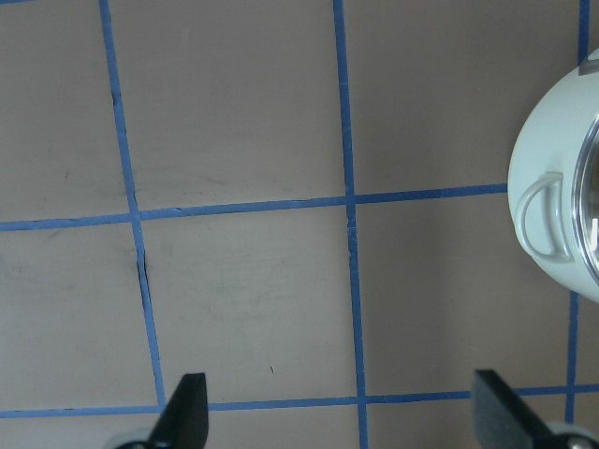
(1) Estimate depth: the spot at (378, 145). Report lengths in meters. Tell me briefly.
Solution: Estimated at 0.456 m.
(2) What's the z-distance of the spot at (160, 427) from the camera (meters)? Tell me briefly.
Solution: Close to 0.113 m.
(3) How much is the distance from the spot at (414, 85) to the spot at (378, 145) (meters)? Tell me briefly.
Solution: Around 0.070 m, point to point.
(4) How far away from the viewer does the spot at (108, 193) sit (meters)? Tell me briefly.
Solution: Roughly 0.479 m.
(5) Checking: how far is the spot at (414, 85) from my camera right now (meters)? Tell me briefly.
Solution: 0.444 m from the camera.
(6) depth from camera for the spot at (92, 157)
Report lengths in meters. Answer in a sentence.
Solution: Its depth is about 0.473 m.
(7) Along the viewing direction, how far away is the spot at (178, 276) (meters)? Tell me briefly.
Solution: Roughly 0.492 m from the viewpoint.
